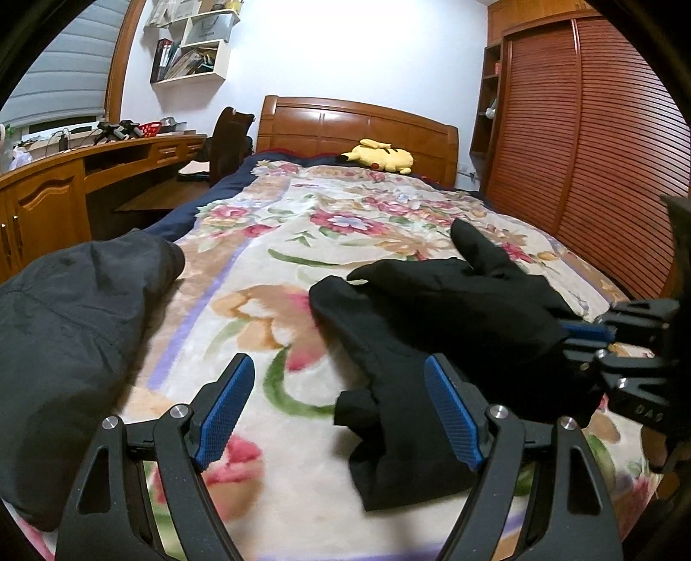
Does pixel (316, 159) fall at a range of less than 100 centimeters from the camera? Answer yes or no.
No
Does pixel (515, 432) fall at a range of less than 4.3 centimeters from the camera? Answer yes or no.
No
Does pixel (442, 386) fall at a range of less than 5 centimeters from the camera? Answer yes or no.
No
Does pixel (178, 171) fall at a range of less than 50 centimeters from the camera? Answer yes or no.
No
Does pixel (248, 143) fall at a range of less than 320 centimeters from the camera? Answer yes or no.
Yes
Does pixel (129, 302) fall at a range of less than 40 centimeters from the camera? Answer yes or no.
Yes
